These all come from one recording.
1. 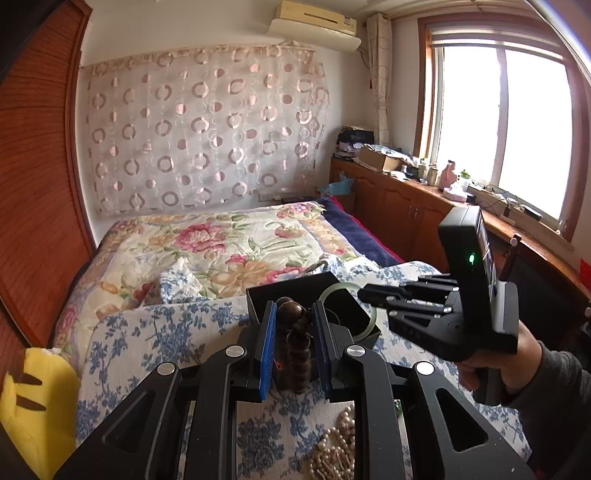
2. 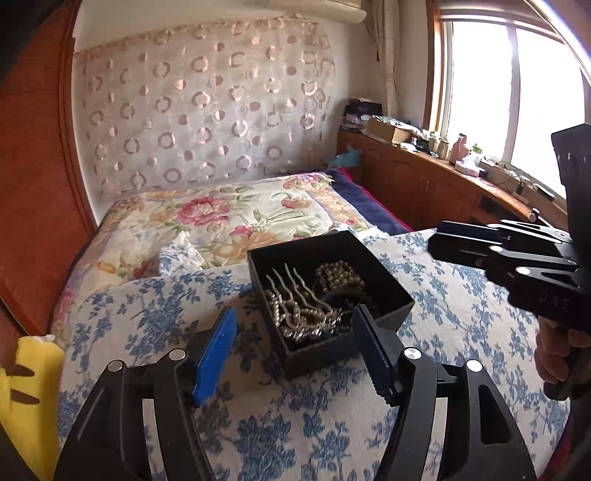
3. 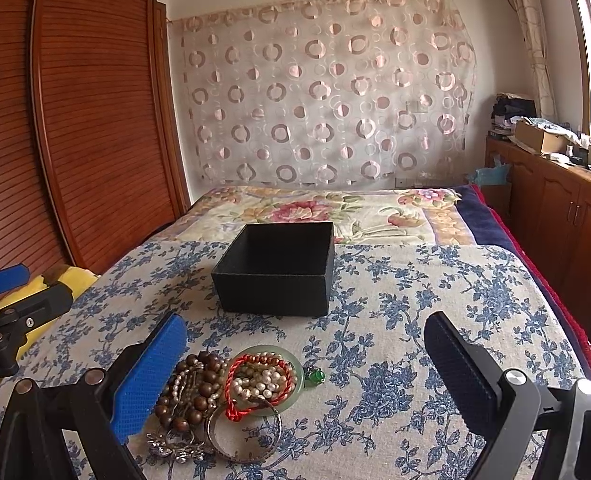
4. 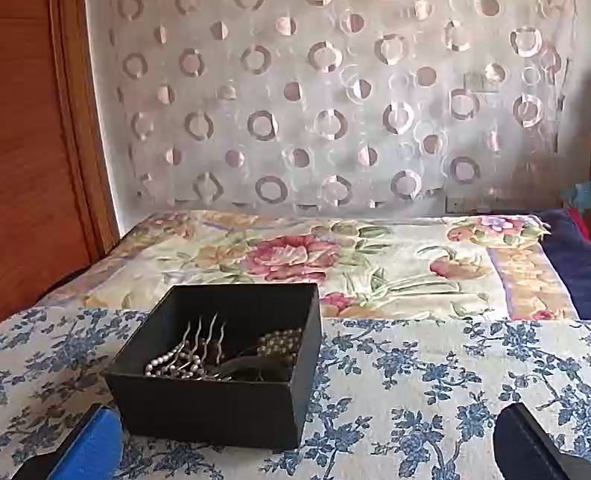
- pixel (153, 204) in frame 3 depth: 128 centimeters
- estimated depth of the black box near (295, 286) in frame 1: 32 centimeters
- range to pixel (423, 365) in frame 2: 6 centimeters
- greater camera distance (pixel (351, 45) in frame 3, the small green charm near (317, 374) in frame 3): Pixel (351, 45) in frame 3
